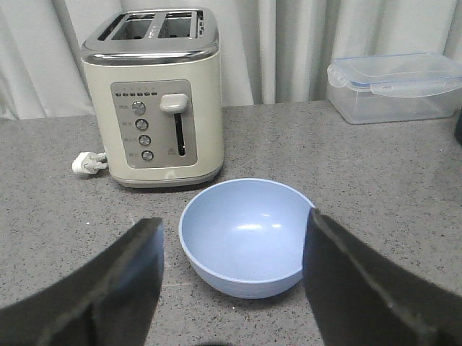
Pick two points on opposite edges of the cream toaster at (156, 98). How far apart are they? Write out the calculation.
Real size ~ 13.9 cm
Edges: (93, 102), (220, 94)
Size in pixels = sqrt((220 - 93)**2 + (102 - 94)**2) = 127 px
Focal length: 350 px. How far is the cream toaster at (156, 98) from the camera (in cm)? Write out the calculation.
Distance = focal length * real size / size in pixels = 350 * 13.9 / 127 = 38.3 cm
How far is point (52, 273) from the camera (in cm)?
35.5
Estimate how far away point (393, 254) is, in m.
0.36
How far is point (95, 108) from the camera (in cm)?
39.6
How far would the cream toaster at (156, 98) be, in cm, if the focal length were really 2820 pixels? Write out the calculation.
Distance = focal length * real size / size in pixels = 2820 * 13.9 / 127 = 308.6 cm
